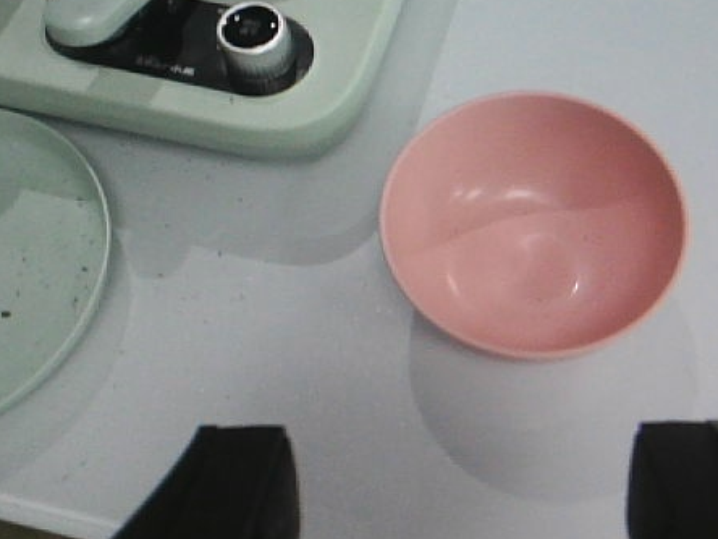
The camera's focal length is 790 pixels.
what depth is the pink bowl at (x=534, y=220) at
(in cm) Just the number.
40.0

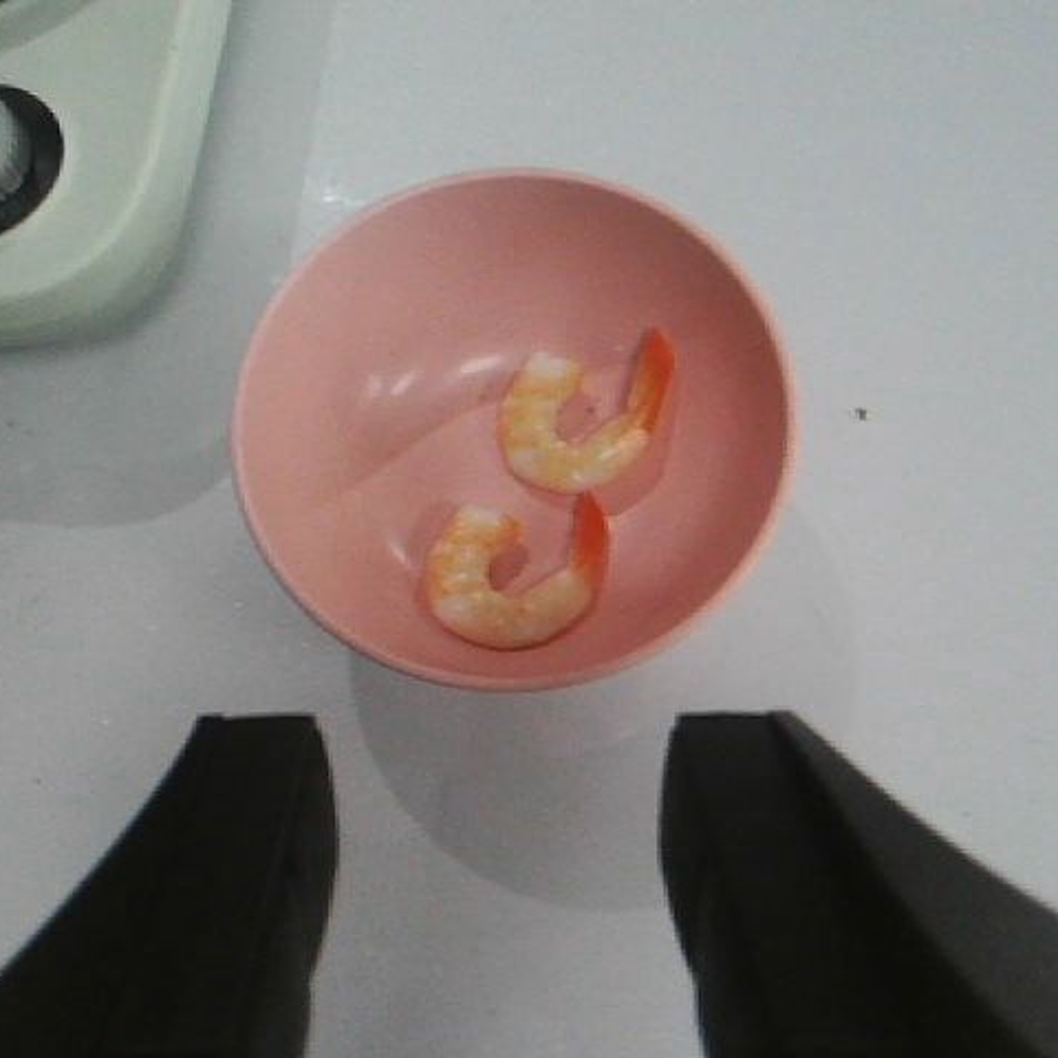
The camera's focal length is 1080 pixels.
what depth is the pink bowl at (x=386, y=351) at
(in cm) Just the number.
30.1

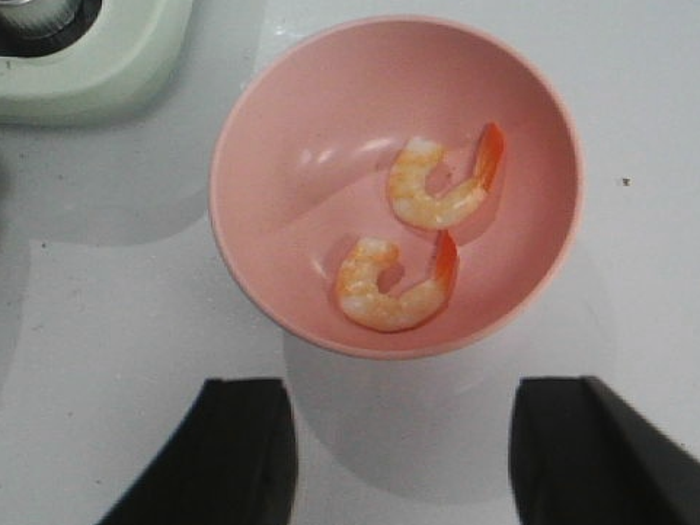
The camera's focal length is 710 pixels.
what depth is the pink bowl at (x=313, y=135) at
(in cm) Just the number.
30.0

